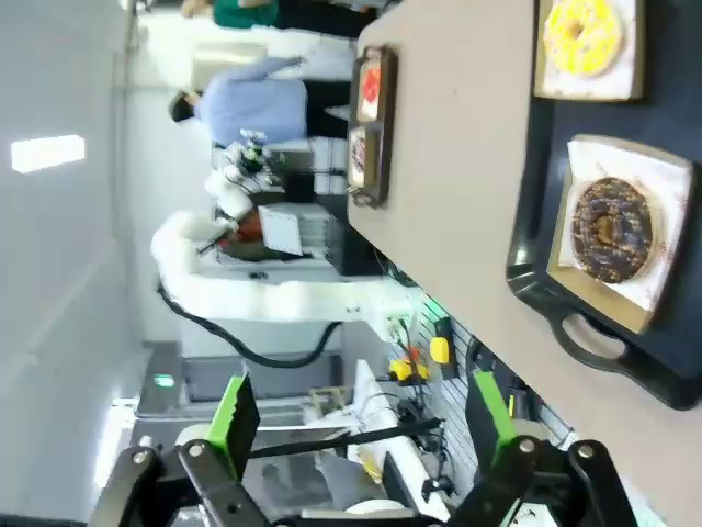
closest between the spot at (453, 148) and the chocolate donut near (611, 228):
the chocolate donut near (611, 228)
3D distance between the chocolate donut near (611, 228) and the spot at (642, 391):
154 mm
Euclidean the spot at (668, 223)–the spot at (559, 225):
124 mm
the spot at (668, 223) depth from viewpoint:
251 mm
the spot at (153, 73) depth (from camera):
3473 mm
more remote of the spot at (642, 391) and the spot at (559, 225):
the spot at (559, 225)
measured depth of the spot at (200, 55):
3575 mm
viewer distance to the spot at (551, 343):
416 mm
